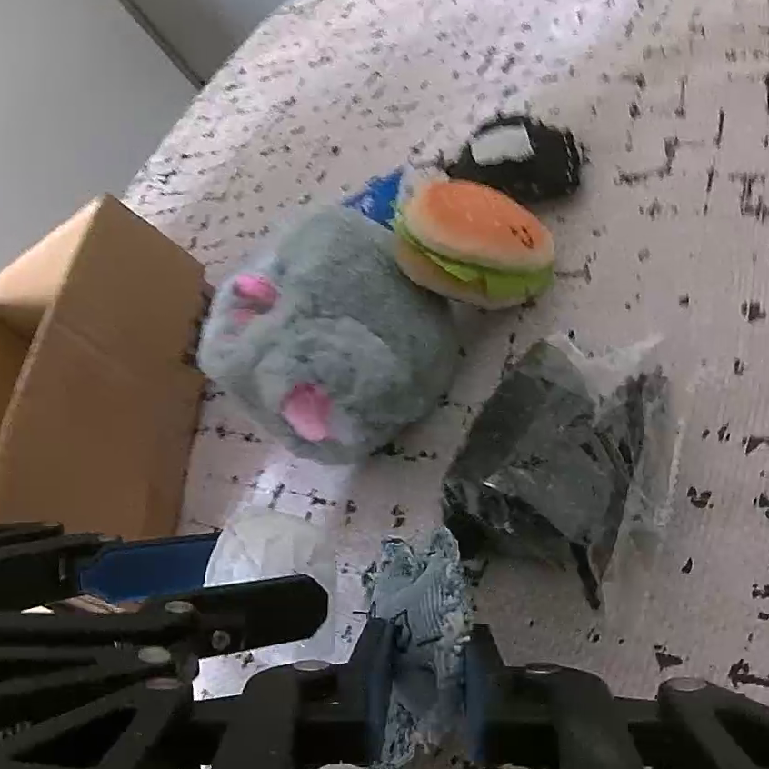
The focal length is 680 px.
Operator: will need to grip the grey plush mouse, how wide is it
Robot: About 67 millimetres
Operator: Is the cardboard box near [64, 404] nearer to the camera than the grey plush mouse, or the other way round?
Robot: The grey plush mouse
